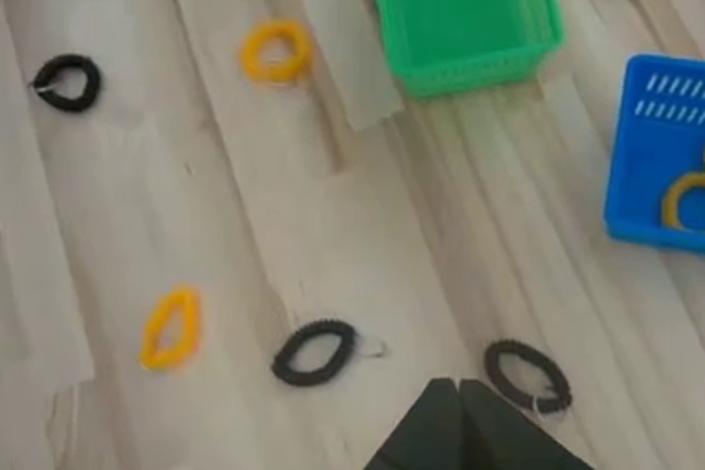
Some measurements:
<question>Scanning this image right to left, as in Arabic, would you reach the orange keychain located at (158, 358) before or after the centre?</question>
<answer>after</answer>
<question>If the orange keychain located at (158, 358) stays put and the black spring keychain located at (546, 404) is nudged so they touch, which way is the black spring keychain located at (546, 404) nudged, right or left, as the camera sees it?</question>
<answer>left</answer>
